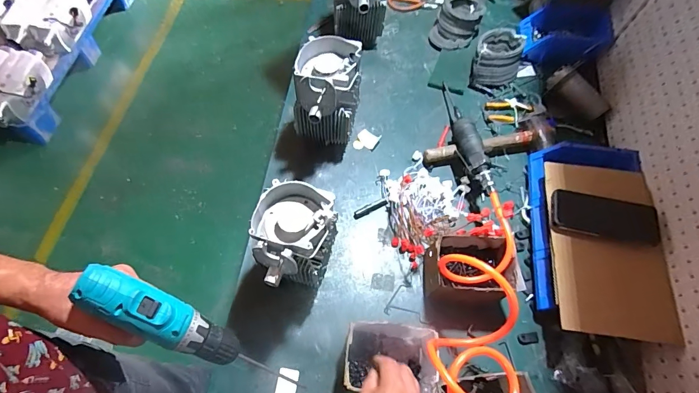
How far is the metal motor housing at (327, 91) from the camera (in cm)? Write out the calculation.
Endpoints: (328, 35), (325, 146)
Real size ≈ 23.7 cm
Size in pixels = √((328 - 325)² + (146 - 35)²) = 111 px
Focal length ≈ 360 px
Distance from the camera = focal length × real size / size in pixels = 360 × 23.7 / 111 = 76.9 cm
